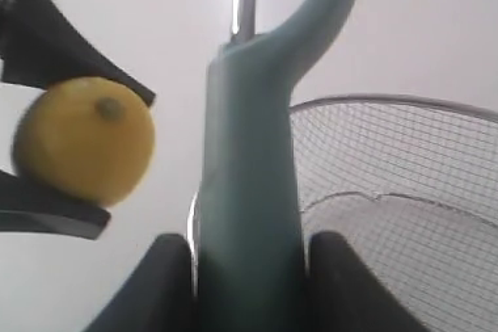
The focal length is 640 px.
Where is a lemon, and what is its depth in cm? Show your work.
Position in the image: (85, 138)
Edges: (29, 110), (147, 164)
Apparent size = sqrt((147 - 29)^2 + (164 - 110)^2) = 130 px
Actual size: about 5.7 cm
Distance from the camera = focal length * actual size / apparent size = 640 * 5.7 / 130 = 28.1 cm
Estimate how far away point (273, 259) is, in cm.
10.2
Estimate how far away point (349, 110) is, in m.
0.477
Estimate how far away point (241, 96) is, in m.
0.121
